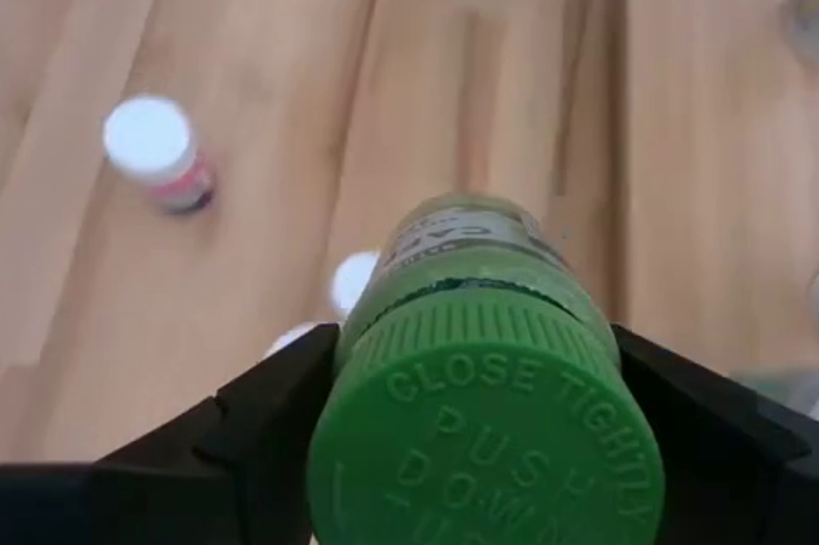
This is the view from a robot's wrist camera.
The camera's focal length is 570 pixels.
closest to cam between the small white bottle at pixel (156,158) and the green bottle at pixel (483,452)?
(A) the green bottle
(B) the small white bottle
-> A
